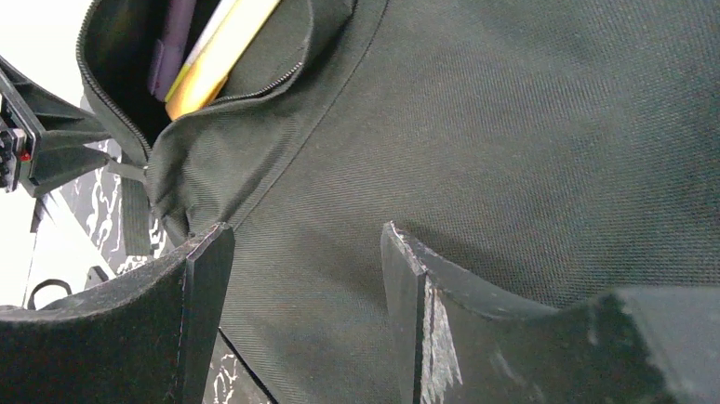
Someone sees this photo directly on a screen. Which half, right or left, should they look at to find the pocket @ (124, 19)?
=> left
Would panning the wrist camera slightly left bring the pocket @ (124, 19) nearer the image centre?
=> yes
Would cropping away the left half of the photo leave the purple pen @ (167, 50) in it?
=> no
